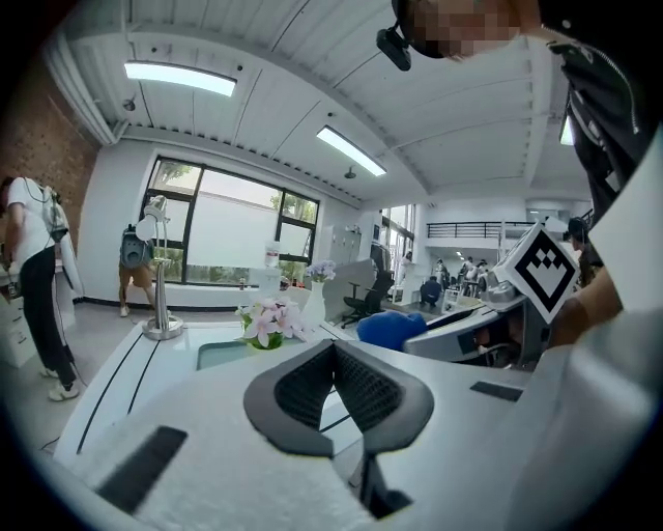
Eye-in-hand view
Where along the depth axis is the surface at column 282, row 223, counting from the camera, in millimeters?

Close to 3326 mm.

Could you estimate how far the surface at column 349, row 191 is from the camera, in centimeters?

Roughly 370.0 cm.

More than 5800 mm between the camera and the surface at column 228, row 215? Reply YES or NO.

NO

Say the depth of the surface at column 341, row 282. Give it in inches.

121.1 in from the camera.

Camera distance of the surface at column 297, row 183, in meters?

That's 3.105 m.

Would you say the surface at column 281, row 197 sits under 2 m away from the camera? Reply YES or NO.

NO

